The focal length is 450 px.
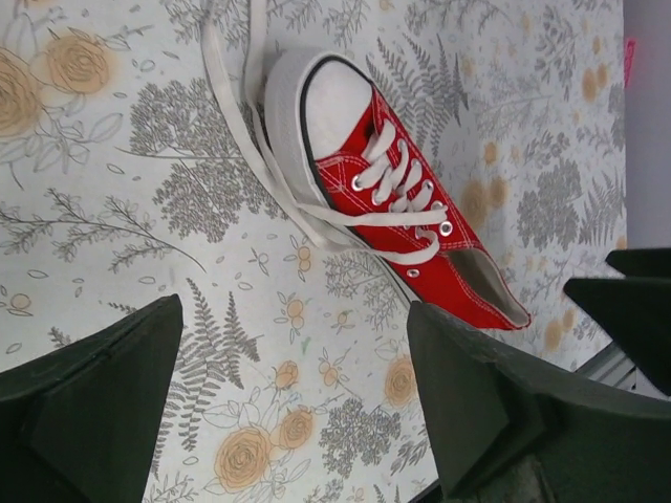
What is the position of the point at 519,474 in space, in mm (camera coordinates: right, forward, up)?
(31, 77, -37)

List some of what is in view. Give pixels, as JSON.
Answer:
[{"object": "white laces", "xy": [389, 168]}]

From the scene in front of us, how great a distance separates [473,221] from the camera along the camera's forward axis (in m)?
0.425

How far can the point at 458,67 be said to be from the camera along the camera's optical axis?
0.400 metres

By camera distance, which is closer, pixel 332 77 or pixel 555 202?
pixel 332 77

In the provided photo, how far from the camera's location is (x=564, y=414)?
65 mm

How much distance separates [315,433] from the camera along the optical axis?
0.313 meters

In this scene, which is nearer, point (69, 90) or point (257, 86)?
point (69, 90)

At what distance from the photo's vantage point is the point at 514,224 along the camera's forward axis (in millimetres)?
472

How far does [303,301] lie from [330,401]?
0.079 metres

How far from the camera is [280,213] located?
0.939 ft

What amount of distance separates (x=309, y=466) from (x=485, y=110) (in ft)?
1.125

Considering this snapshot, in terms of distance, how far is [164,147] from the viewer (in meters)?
0.235

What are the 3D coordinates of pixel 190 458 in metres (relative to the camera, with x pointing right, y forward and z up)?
(-0.084, 0.253, -0.120)

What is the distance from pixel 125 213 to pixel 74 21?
0.093 m

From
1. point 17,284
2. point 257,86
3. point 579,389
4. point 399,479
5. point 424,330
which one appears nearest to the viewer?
point 579,389

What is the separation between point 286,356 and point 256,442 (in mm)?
57

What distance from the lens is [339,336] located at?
0.324 metres
